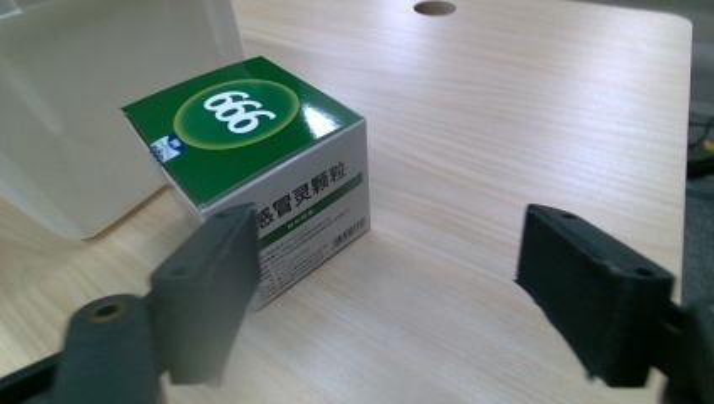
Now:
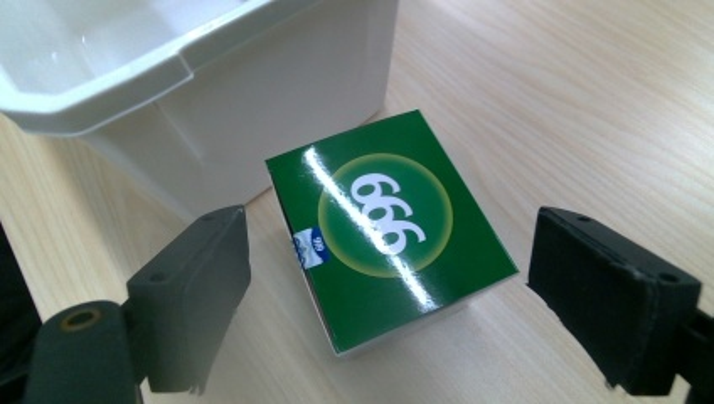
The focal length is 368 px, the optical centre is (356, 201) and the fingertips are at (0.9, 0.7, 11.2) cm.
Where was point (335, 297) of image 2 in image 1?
[194, 172]
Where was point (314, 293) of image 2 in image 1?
[174, 179]
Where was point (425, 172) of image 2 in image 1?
[272, 84]
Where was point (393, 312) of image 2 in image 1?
[251, 166]
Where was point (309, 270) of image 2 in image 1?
[167, 162]
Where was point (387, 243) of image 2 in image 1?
[240, 126]
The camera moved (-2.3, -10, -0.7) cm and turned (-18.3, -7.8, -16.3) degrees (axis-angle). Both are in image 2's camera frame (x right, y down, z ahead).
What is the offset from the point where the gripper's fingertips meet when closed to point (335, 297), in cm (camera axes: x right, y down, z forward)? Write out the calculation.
In image 1: (194, 172)
Lens distortion: small
Without the rotation = (194, 172) rotated by (18.3, 7.8, 16.3) degrees = (270, 11)
Parallax in y = 11 - 297 = -286 px
Pixels from centre = 11 - 201 = -190 px
Depth = (focal length · move down - pixels from centre · move ahead) / parallax = (368 · (-10) - (-190) · (-0.7)) / (-286) = (-3680 - 133) / (-286) = -3813 / (-286) = 13.3 cm
Right of the camera = (x - centre x) · depth / focal length = (335 - 356) · 13.3 / 368 = -0.8 cm
Down from the camera = (y - centre y) · depth / focal length = (297 - 201) · 13.3 / 368 = 3.5 cm
From the fingertips = (right, down, depth) - fingertips = (-0.8, 3.5, 13.3) - (0.9, 0.7, 11.2) = (-1.7, 2.8, 2.1) cm
Between the fingers? no
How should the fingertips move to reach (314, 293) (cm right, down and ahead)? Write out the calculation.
In image 1: (174, 179)
Lens distortion: small
Without the rotation = (174, 179) rotated by (18.3, 7.8, 16.3) degrees = (250, 14)
Parallax in y = 14 - 293 = -279 px
Pixels from centre = 14 - 201 = -187 px
Depth = (focal length · move down - pixels from centre · move ahead) / parallax = (368 · (-10) - (-187) · (-0.7)) / (-279) = (-3680 - 130.9) / (-279) = -3810.9 / (-279) = 13.7 cm
Right of the camera = (x - centre x) · depth / focal length = (314 - 356) · 13.7 / 368 = -1.6 cm
Down from the camera = (y - centre y) · depth / focal length = (293 - 201) · 13.7 / 368 = 3.4 cm
From the fingertips = (right, down, depth) - fingertips = (-1.6, 3.4, 13.7) - (0.9, 0.7, 11.2) = (-2.5, 2.7, 2.5) cm
Between the fingers? no
